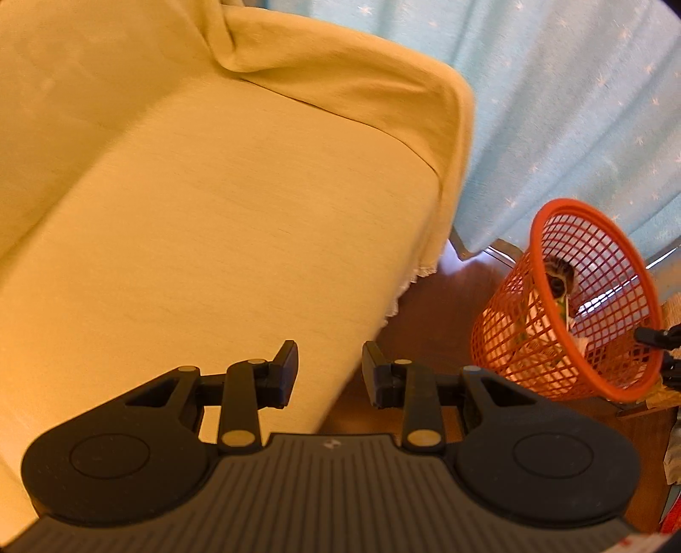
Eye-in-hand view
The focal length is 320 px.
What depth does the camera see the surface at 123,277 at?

~35.3 cm

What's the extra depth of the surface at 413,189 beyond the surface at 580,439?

~44.6 cm

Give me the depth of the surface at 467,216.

~77.2 cm

